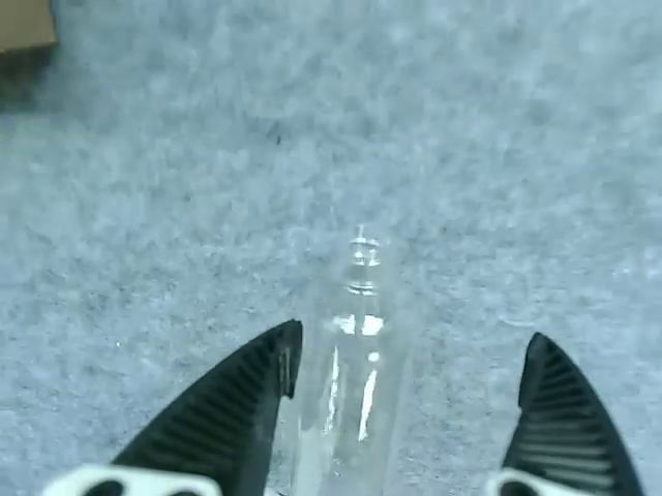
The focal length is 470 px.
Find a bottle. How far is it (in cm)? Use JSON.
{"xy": [357, 346], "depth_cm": 17.9}
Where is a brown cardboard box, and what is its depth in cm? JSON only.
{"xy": [26, 20], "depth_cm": 12.1}
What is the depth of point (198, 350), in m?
0.19
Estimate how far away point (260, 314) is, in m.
0.18
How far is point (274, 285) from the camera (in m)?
0.17
